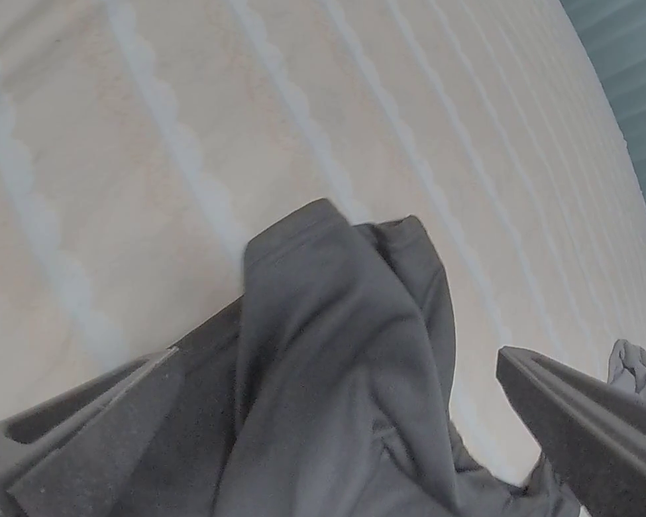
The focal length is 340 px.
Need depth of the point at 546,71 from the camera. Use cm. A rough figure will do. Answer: 46 centimeters
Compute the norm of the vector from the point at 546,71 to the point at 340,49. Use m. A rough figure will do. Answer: 0.48 meters
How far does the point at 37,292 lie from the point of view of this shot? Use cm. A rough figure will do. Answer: 12 centimeters
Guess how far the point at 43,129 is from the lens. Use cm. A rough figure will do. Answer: 12 centimeters
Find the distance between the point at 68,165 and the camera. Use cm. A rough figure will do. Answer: 13 centimeters
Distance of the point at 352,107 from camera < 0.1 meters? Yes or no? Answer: no
